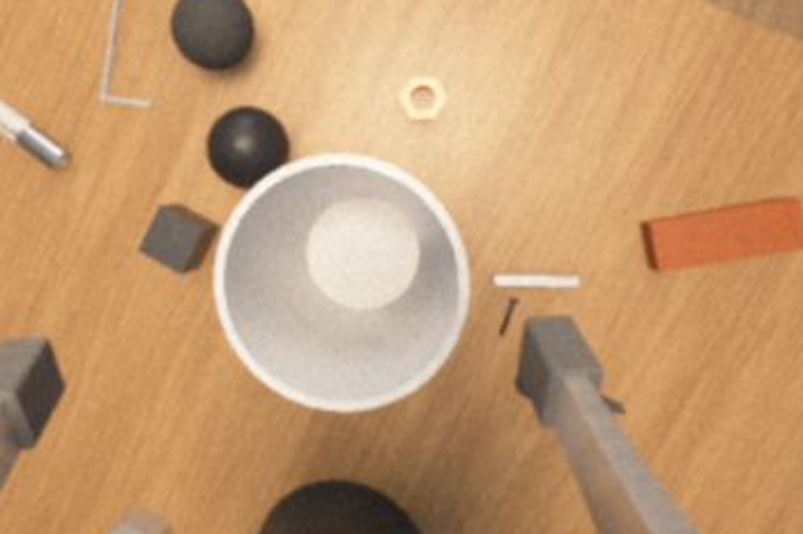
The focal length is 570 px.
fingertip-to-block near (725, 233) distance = 22.3 centimeters
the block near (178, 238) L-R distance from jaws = Left by 6.2 centimeters
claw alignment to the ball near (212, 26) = Left by 4.1 centimeters, then up by 3.3 centimeters
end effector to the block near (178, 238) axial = 14.4 centimeters
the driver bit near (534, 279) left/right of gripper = Right
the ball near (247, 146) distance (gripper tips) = 14.7 centimeters
